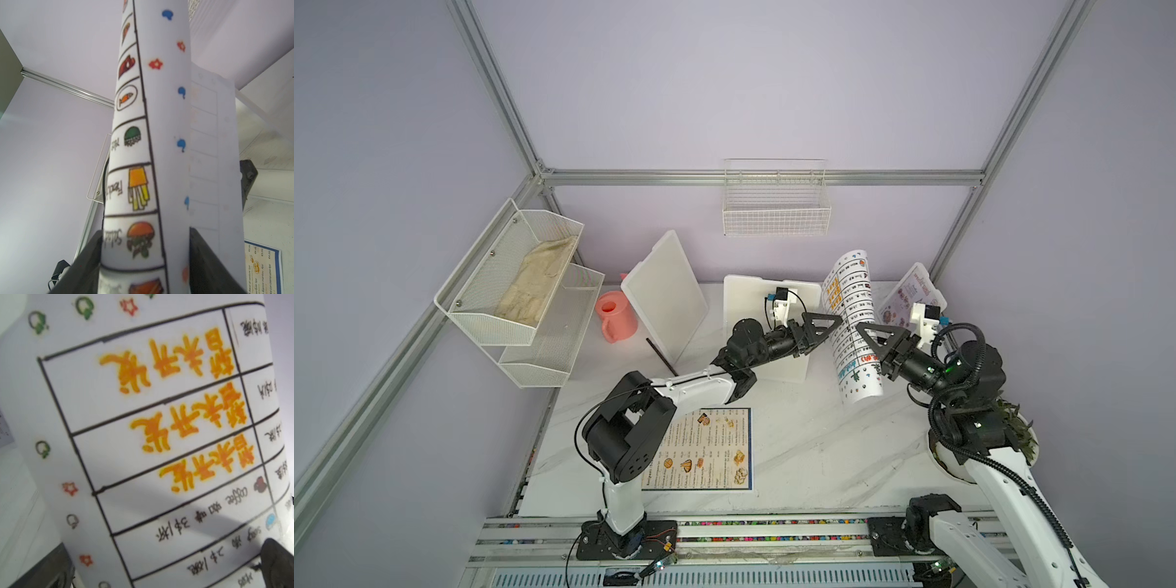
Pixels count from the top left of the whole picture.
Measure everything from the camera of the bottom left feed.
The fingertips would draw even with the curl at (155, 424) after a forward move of 0.4 in.
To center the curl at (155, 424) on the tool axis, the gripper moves 0.3 in to the left and 2.4 in up.
